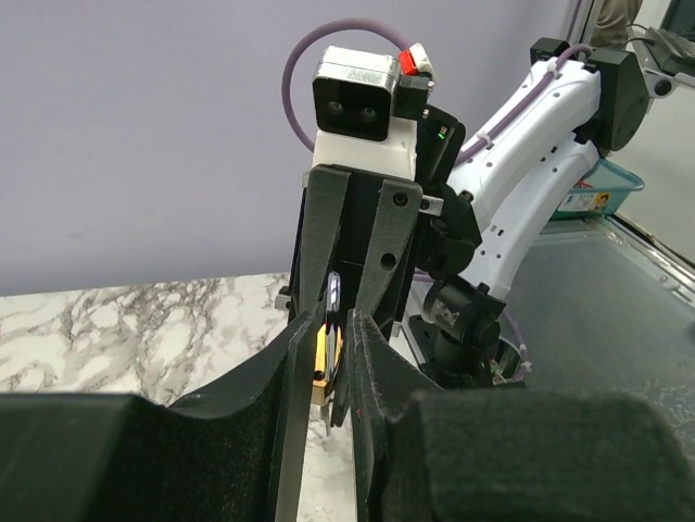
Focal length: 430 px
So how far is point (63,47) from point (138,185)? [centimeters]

Roughly 19.6 cm

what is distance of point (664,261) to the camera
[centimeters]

Roughly 82.5 cm

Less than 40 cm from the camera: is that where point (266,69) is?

No

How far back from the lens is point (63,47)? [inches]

Roughly 20.9 in

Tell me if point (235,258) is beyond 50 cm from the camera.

Yes

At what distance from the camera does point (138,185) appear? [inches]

Roughly 25.6 in

